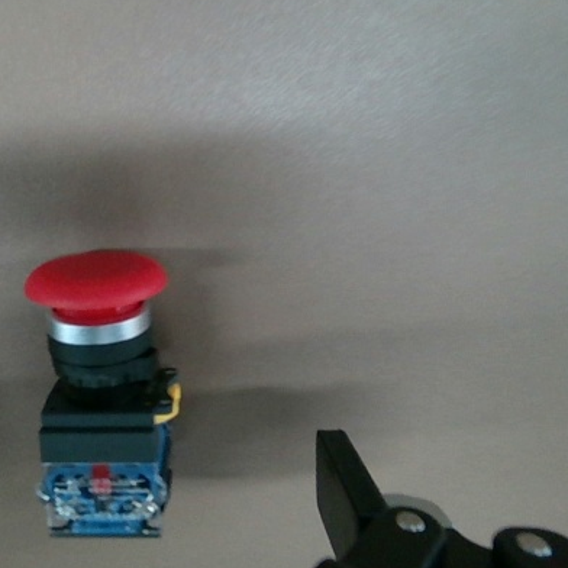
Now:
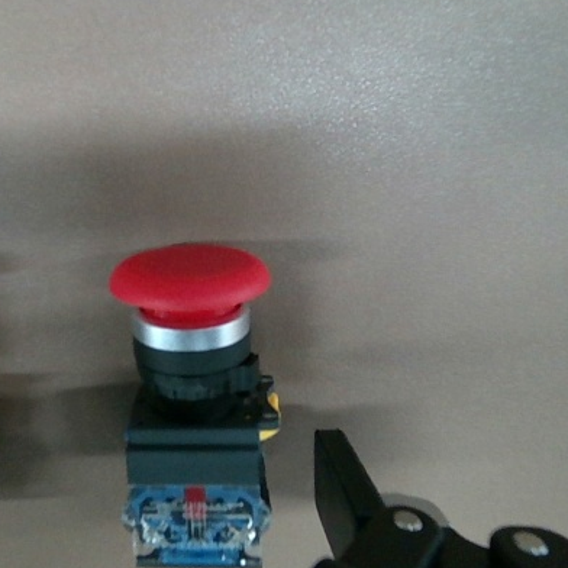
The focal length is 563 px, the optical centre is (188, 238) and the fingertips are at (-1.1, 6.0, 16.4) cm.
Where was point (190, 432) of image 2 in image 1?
[96, 417]
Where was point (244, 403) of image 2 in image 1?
[147, 391]
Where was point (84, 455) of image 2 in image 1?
[6, 437]
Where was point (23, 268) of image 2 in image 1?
out of view
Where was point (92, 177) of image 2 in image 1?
[19, 190]
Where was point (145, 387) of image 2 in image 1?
[57, 377]
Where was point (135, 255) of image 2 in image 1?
[49, 262]
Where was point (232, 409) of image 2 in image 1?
[136, 396]
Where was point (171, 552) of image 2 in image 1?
[81, 523]
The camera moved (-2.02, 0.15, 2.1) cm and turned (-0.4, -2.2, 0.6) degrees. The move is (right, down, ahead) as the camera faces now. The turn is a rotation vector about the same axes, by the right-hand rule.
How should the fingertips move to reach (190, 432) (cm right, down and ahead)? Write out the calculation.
Same point in image 1: (96, 417)
Lens distortion: small
Without the rotation = (96, 417) rotated by (0.4, 2.2, -0.6) degrees = (120, 413)
Shift in x = 120 - 190 = -70 px
Pixels from centre = 120 - 188 = -68 px
Depth = (focal length × move right - pixels from centre × move ahead) / shift = (563 × (-2.02) - (-68) × 2.1) / (-70) = (-1137.26 - (-142.8)) / (-70) = -994.46 / (-70) = 14.2 cm
Right of the camera = (x - centre x) × depth / focal length = (190 - 188) × 14.2 / 563 = 0.1 cm
Down from the camera = (y - centre y) × depth / focal length = (432 - 238) × 14.2 / 563 = 4.9 cm
From the fingertips = (right, down, depth) - fingertips = (0.1, 4.9, 14.2) - (-1.1, 6.0, 16.4) = (1.2, -1.1, -2.2) cm
Between the fingers? maybe
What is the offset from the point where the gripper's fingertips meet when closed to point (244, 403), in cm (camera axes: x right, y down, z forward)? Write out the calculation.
Same point in image 1: (147, 391)
Lens distortion: small
Without the rotation = (147, 391) rotated by (0.4, 2.2, -0.6) degrees = (170, 387)
Shift in x = 170 - 244 = -74 px
Pixels from centre = 170 - 188 = -18 px
Depth = (focal length × move right - pixels from centre × move ahead) / shift = (563 × (-2.02) - (-18) × 2.1) / (-74) = (-1137.26 - (-37.8)) / (-74) = -1099.46 / (-74) = 14.9 cm
Right of the camera = (x - centre x) × depth / focal length = (244 - 188) × 14.9 / 563 = 1.5 cm
Down from the camera = (y - centre y) × depth / focal length = (403 - 238) × 14.9 / 563 = 4.4 cm
From the fingertips = (right, down, depth) - fingertips = (1.5, 4.4, 14.9) - (-1.1, 6.0, 16.4) = (2.6, -1.6, -1.5) cm
Between the fingers? maybe
